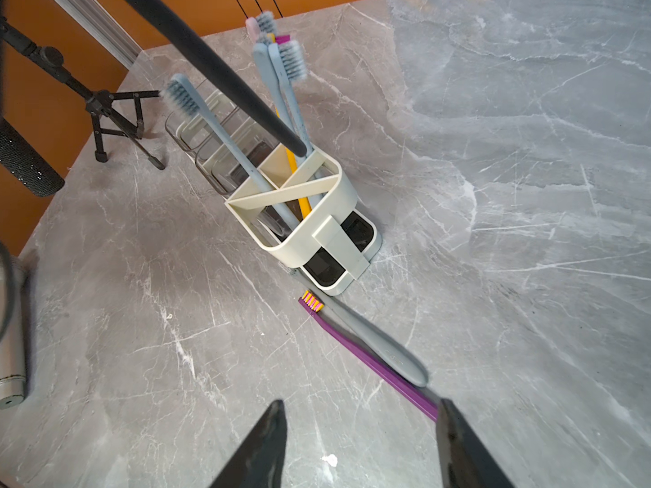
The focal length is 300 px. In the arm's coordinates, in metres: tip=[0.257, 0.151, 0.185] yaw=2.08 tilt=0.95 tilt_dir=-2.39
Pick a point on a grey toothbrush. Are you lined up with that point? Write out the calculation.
Grey toothbrush: at (388, 350)
Where the gripper would land if lowered vertically: (431, 406)
Gap right in the image ≈ -0.033 m
Gap up in the image ≈ 0.041 m
Image right, in the arm's axes = (cos(yaw), sin(yaw)) = (cos(2.08), sin(2.08)) = (-0.487, 0.873)
Image up, in the arm's axes = (-sin(yaw), cos(yaw)) = (-0.873, -0.487)
Move = gap right · image right + gap up · image up = -0.033 · (-0.487, 0.873) + 0.041 · (-0.873, -0.487) = (-0.020, -0.049) m
Goal = tip + move = (0.257, 0.151) + (-0.020, -0.049) = (0.237, 0.102) m
Distance to move = √((-0.020)² + (-0.049)²) = 0.053 m
Lined up (within 0.02 m)? 0.053 ≥ 0.02, so no
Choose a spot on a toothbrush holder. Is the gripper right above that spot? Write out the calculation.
Toothbrush holder: at (312, 222)
Where the gripper would land if lowered vertically: (431, 406)
Gap right in the image ≈ -0.065 m
Gap up in the image ≈ 0.115 m
Image right, in the arm's axes = (cos(yaw), sin(yaw)) = (cos(2.08), sin(2.08)) = (-0.487, 0.873)
Image up, in the arm's axes = (-sin(yaw), cos(yaw)) = (-0.873, -0.487)
Move = gap right · image right + gap up · image up = -0.065 · (-0.487, 0.873) + 0.115 · (-0.873, -0.487) = (-0.069, -0.113) m
Goal = tip + move = (0.257, 0.151) + (-0.069, -0.113) = (0.188, 0.038) m
Distance to move = √((-0.069)² + (-0.113)²) = 0.132 m
Lined up (within 0.02 m)? 0.132 ≥ 0.02, so no
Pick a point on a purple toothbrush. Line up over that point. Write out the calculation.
Purple toothbrush: at (361, 351)
Where the gripper would land if lowered vertically: (431, 406)
Gap right in the image ≈ -0.057 m
Gap up in the image ≈ 0.040 m
Image right, in the arm's axes = (cos(yaw), sin(yaw)) = (cos(2.08), sin(2.08)) = (-0.487, 0.873)
Image up, in the arm's axes = (-sin(yaw), cos(yaw)) = (-0.873, -0.487)
Move = gap right · image right + gap up · image up = -0.057 · (-0.487, 0.873) + 0.040 · (-0.873, -0.487) = (-0.007, -0.069) m
Goal = tip + move = (0.257, 0.151) + (-0.007, -0.069) = (0.250, 0.082) m
Distance to move = √((-0.007)² + (-0.069)²) = 0.069 m
Lined up to begin with (within 0.02 m)? 0.069 ≥ 0.02, so no
